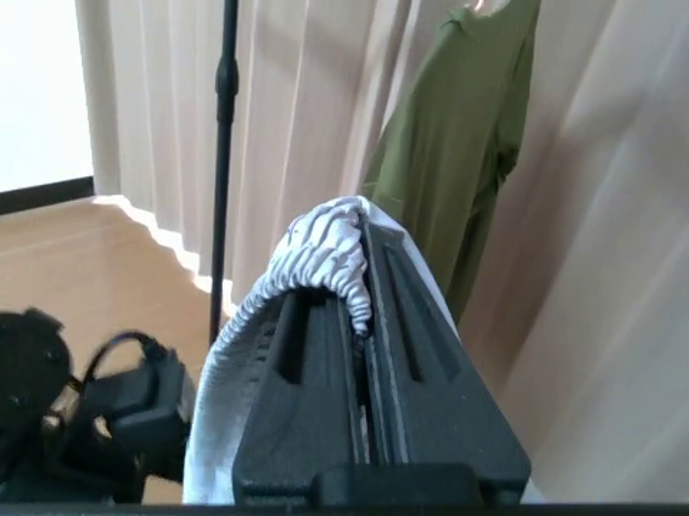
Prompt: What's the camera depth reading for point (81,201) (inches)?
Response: 52.0 inches

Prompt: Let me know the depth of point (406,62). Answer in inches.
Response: 25.0 inches

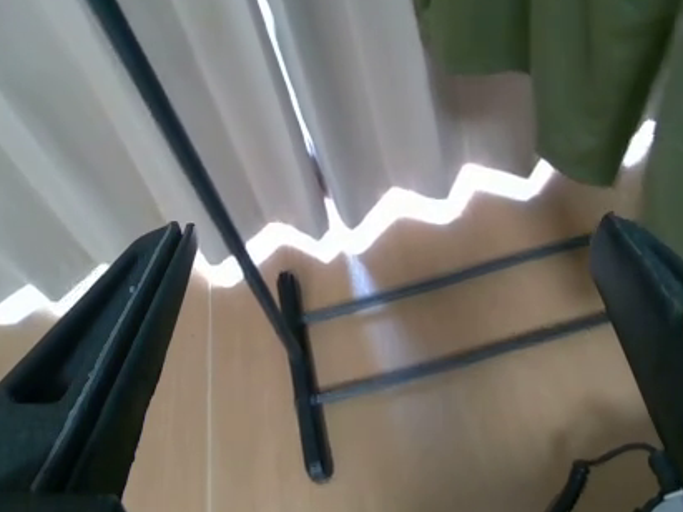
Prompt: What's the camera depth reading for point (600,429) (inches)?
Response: 28.3 inches

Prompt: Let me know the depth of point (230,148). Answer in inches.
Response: 34.4 inches

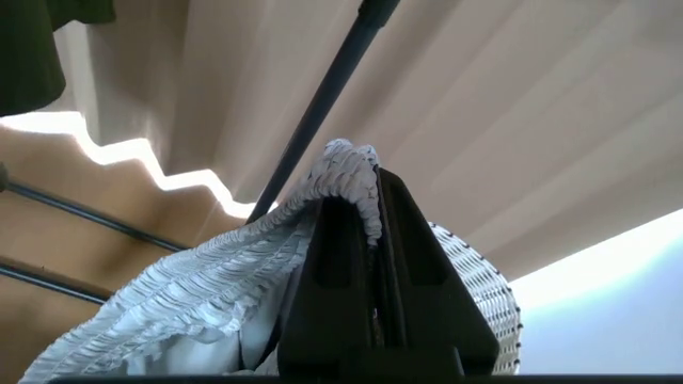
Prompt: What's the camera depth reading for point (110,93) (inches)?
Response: 30.9 inches

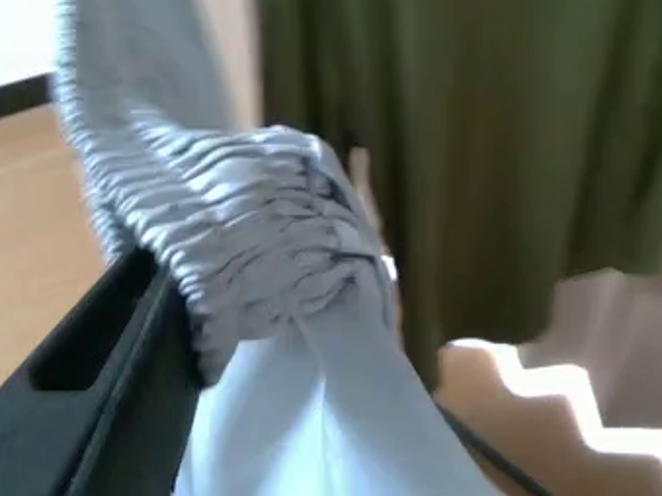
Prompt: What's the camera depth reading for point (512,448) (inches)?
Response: 36.7 inches

